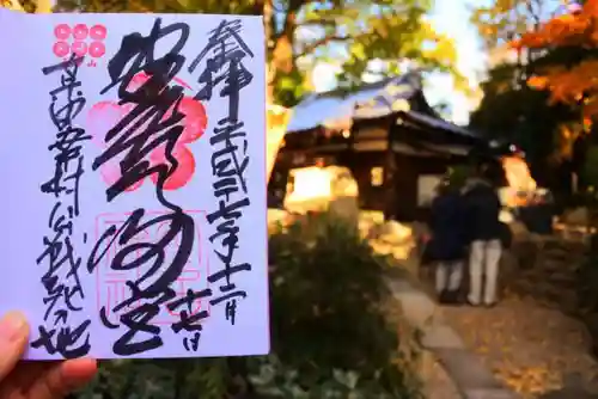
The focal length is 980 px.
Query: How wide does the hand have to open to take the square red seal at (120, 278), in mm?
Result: Roughly 50 millimeters
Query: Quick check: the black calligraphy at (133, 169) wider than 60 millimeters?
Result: No
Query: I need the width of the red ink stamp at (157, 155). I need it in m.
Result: Roughly 0.05 meters
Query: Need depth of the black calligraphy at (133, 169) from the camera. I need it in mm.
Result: Roughly 439 millimeters
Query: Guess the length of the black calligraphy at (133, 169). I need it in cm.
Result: Roughly 15 centimeters
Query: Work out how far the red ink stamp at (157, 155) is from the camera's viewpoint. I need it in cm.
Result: Roughly 44 centimeters
